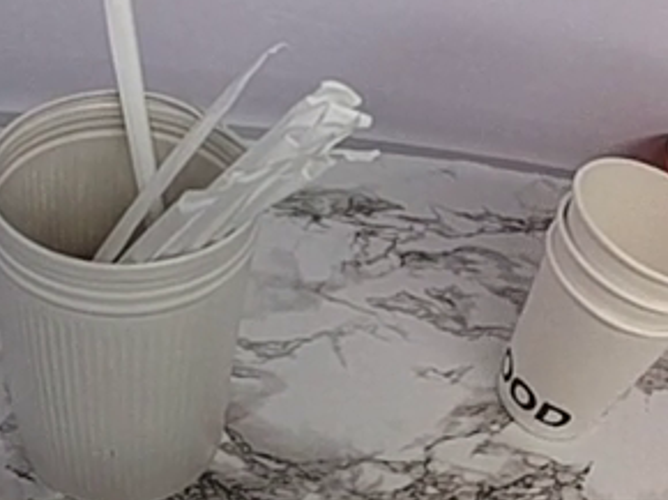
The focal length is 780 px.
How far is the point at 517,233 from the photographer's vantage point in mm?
554

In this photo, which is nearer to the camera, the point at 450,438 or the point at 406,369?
the point at 450,438

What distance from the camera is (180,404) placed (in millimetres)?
306

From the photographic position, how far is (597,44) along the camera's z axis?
584 mm

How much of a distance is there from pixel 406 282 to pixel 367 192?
8.9 cm

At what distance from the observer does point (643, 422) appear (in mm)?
443

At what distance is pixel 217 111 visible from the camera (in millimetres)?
244

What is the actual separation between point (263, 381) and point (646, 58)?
411 mm

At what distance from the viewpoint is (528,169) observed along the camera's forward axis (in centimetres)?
63.2

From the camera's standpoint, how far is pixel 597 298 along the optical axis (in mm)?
339

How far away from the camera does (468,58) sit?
1.922 feet

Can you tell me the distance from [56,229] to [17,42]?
0.276 metres

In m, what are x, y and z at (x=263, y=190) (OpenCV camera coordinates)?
(-0.021, -0.018, 0.232)

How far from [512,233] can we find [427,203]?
0.065 metres

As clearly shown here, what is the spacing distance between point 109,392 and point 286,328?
169 millimetres

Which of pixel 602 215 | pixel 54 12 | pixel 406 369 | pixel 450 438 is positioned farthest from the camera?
pixel 54 12

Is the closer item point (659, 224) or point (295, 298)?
point (659, 224)

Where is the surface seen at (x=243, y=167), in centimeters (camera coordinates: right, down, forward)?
(-2.8, -2.6, 24.1)

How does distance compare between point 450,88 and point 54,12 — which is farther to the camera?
point 450,88

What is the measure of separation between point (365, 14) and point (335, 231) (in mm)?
167

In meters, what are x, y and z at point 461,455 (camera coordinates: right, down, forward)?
(0.068, 0.109, 0.400)

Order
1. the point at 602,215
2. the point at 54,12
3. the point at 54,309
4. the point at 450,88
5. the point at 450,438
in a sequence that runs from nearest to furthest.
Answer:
the point at 54,309
the point at 602,215
the point at 450,438
the point at 54,12
the point at 450,88

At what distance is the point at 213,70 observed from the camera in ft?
1.883
